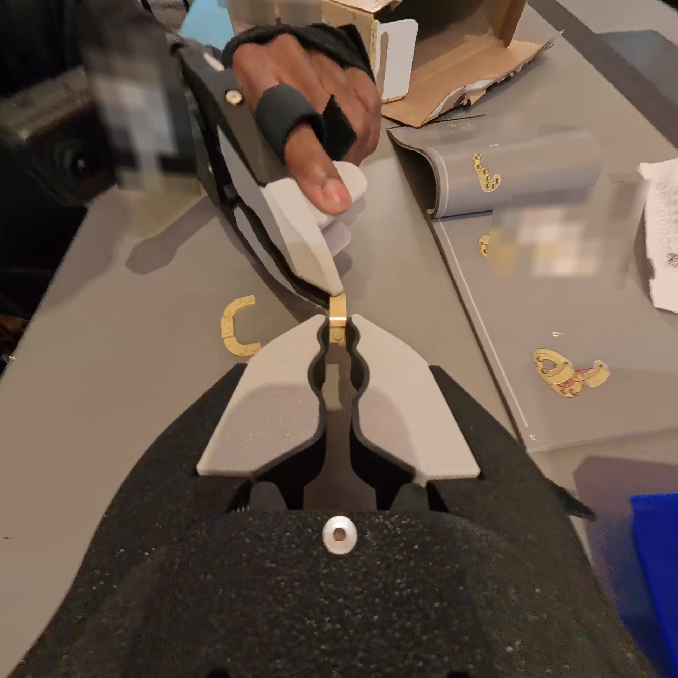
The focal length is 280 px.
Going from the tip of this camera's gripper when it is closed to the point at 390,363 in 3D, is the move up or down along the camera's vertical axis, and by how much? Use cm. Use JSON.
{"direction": "down", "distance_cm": 1.8}

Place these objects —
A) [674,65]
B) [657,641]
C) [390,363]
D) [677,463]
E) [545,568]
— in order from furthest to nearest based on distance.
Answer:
[674,65] → [677,463] → [657,641] → [390,363] → [545,568]

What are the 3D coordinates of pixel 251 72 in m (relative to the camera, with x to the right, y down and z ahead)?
(-0.041, -0.126, 0.134)

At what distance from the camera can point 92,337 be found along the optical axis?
0.200 meters

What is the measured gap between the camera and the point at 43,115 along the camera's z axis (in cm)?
12.6

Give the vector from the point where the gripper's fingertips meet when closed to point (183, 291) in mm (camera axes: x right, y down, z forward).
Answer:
(-118, -27, 72)

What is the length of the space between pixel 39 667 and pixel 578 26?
734mm

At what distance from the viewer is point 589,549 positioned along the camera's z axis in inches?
5.48

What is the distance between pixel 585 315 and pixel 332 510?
207 mm

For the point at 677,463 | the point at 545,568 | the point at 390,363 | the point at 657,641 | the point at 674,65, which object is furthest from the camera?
the point at 674,65

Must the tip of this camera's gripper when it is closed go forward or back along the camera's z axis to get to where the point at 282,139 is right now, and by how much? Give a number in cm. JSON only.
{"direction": "back", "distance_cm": 1.9}

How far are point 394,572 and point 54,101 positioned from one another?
0.715ft

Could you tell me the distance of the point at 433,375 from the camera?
9.2 cm

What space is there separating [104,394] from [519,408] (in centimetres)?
25.5

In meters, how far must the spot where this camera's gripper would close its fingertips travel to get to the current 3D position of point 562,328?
0.158

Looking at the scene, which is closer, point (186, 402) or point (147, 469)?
point (147, 469)

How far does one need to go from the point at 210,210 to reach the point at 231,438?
0.822ft

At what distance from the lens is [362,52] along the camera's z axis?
0.172 m

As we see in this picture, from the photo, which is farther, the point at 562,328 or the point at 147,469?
the point at 562,328

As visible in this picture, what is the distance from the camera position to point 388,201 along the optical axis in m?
0.257

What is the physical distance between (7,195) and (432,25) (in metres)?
0.556

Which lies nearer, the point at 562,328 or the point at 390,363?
the point at 390,363

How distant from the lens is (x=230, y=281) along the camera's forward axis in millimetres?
220

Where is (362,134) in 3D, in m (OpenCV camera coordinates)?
(0.014, -0.119, 0.166)

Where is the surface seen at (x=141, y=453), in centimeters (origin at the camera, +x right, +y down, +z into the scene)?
(-11.4, 6.6, 16.4)

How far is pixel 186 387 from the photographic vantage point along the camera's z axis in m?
0.181

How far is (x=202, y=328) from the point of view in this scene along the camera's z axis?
0.659ft
